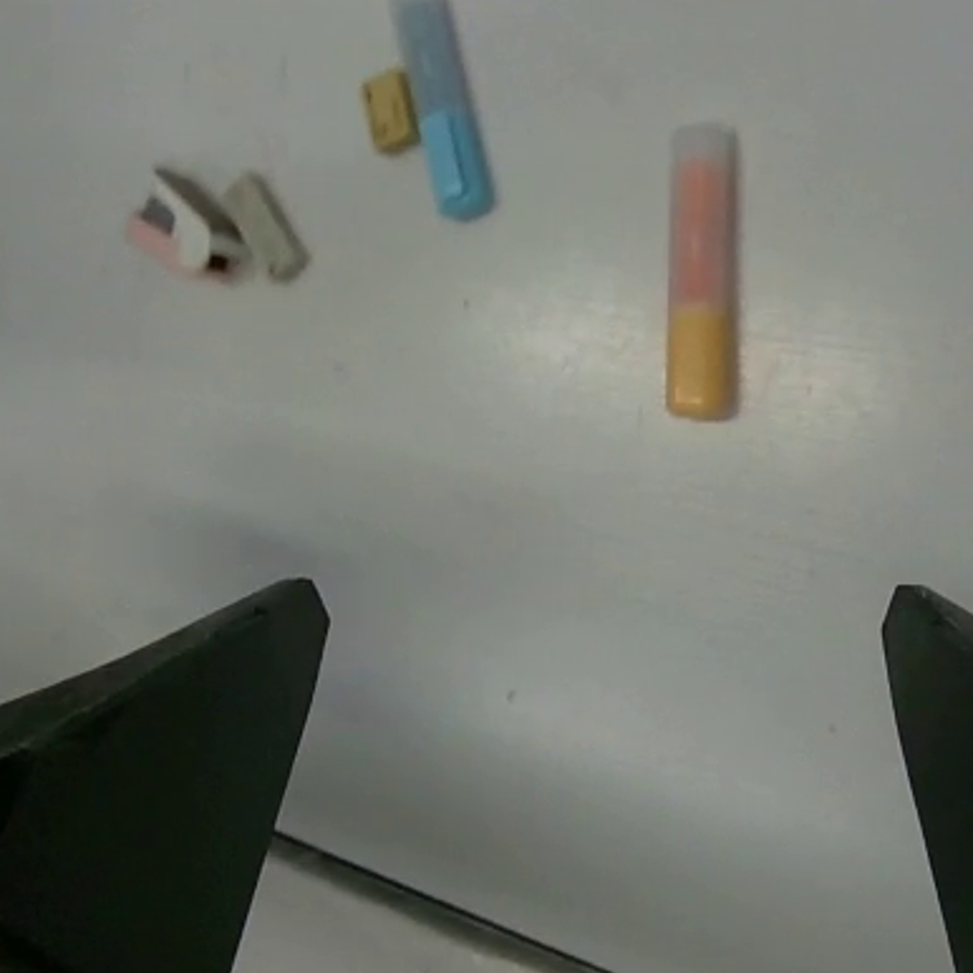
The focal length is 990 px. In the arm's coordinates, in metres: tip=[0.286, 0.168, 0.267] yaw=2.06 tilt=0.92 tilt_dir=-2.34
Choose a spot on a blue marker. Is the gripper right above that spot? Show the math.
Blue marker: at (422, 13)
Going straight down, the gripper lands at: (872, 521)
Offset right in the picture ≈ -0.197 m
Offset up in the picture ≈ 0.226 m
Picture right, in the arm's axes = (cos(yaw), sin(yaw)) = (cos(2.06), sin(2.06)) = (-0.470, 0.883)
Picture up, in the arm's axes = (-sin(yaw), cos(yaw)) = (-0.883, -0.470)
Move = offset right · picture right + offset up · picture up = -0.197 · (-0.470, 0.883) + 0.226 · (-0.883, -0.470) = (-0.107, -0.280) m
New position = tip + move = (0.286, 0.168) + (-0.107, -0.280) = (0.179, -0.112) m
Length of the move = √((-0.107)² + (-0.280)²) = 0.300 m
Lined up (within 0.02 m)? 0.300 ≥ 0.02, so no
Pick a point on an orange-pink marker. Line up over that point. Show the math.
Orange-pink marker: at (702, 336)
Going straight down, the gripper lands at: (872, 521)
Offset right in the picture ≈ -0.064 m
Offset up in the picture ≈ 0.073 m
Picture right, in the arm's axes = (cos(yaw), sin(yaw)) = (cos(2.06), sin(2.06)) = (-0.470, 0.883)
Picture up, in the arm's axes = (-sin(yaw), cos(yaw)) = (-0.883, -0.470)
Move = offset right · picture right + offset up · picture up = -0.064 · (-0.470, 0.883) + 0.073 · (-0.883, -0.470) = (-0.034, -0.091) m
New position = tip + move = (0.286, 0.168) + (-0.034, -0.091) = (0.252, 0.077) m
Length of the move = √((-0.034)² + (-0.091)²) = 0.097 m
Lined up to begin with (within 0.02 m)? 0.097 ≥ 0.02, so no
